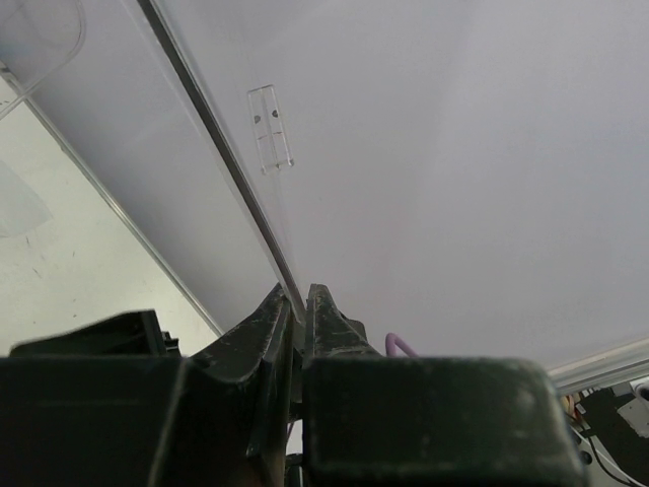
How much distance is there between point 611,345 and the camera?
2.504 feet

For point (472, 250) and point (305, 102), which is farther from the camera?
point (472, 250)

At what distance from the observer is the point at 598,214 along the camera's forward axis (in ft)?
2.131

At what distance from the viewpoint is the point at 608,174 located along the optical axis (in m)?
0.618

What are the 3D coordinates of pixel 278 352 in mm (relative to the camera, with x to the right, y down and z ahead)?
(-8, 23, 88)

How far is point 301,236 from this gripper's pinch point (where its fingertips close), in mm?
573

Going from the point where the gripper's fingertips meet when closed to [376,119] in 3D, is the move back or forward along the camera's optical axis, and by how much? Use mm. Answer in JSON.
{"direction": "forward", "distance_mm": 468}

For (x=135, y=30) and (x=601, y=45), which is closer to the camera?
(x=601, y=45)

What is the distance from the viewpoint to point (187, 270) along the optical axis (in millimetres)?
775

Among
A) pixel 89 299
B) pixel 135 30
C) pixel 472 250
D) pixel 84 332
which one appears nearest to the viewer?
pixel 84 332

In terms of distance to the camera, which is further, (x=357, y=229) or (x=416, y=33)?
(x=357, y=229)

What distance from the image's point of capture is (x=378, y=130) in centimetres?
62.5

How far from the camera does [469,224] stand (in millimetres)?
681

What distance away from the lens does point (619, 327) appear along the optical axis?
2.440ft

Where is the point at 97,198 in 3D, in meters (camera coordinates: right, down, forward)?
(-0.353, -0.079, 0.637)

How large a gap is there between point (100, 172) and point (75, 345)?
52.8cm

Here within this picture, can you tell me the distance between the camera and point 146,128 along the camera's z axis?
2.163ft

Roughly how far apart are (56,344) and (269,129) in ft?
1.524

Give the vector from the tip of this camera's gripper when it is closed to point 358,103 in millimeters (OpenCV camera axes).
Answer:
(69, -237, 461)

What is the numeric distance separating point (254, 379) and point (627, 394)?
3.443ft

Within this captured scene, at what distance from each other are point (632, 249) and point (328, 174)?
533 mm

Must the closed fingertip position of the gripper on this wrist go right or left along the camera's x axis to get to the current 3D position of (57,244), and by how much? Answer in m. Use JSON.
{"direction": "left", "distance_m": 0.346}

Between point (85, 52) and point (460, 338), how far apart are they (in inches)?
32.57

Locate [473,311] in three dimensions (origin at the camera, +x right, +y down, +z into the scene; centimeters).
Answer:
(29.9, 12.4, 75.9)

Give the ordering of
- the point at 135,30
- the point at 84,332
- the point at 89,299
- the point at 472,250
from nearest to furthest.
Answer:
the point at 84,332 → the point at 89,299 → the point at 135,30 → the point at 472,250

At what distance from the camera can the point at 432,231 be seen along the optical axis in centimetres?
69.3

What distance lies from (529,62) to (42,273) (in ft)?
2.346
